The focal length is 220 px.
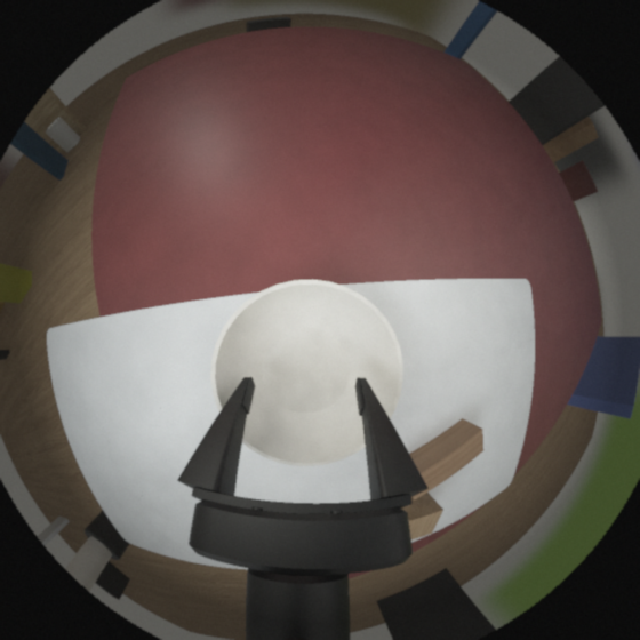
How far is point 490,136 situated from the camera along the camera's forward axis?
0.237 meters

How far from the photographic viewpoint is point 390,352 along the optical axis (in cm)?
15.4

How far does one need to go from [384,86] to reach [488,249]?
31.3 cm

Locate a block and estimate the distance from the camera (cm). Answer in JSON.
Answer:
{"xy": [448, 453], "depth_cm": 16.0}

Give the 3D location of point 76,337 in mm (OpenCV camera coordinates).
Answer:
(-280, 20, 142)

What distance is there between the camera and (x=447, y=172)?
0.208 m

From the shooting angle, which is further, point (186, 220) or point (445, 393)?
point (445, 393)

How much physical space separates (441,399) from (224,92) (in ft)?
1.579

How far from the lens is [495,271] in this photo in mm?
212

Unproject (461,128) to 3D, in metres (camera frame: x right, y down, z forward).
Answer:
(0.242, -0.329, 0.222)

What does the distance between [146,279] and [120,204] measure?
11.5 cm

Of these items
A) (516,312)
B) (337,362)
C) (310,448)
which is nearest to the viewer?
(310,448)

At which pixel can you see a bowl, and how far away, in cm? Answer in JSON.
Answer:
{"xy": [306, 369], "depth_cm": 17.3}

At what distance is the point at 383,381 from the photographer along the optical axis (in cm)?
16.0

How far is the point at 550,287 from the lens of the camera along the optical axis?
23.7 cm

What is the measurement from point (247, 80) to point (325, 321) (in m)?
0.375

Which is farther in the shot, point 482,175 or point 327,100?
point 482,175

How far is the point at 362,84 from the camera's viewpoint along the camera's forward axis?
0.200 metres

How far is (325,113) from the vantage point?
0.189 m

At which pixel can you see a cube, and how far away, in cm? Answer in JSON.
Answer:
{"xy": [423, 516], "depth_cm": 14.5}
